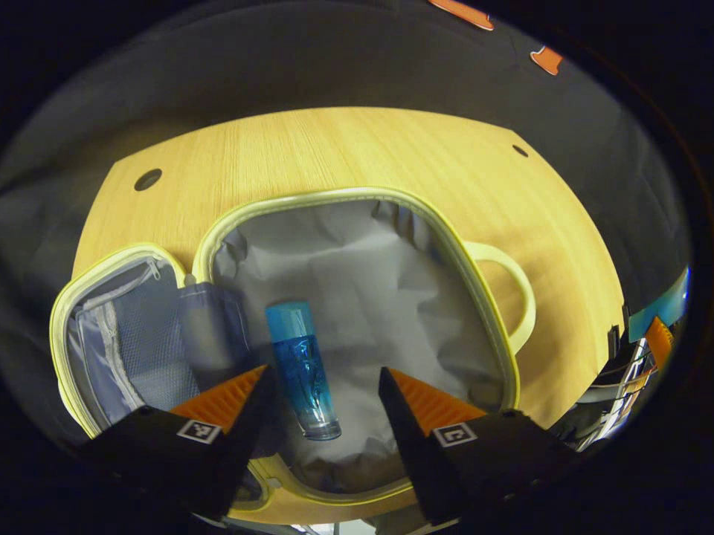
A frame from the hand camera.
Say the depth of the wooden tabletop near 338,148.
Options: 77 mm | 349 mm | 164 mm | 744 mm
349 mm
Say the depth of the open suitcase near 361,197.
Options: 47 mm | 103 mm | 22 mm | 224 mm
224 mm
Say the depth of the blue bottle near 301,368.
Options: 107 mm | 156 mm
156 mm
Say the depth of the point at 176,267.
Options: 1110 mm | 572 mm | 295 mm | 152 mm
152 mm
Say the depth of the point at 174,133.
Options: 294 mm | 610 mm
294 mm
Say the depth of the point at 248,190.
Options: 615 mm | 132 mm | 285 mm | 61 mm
285 mm
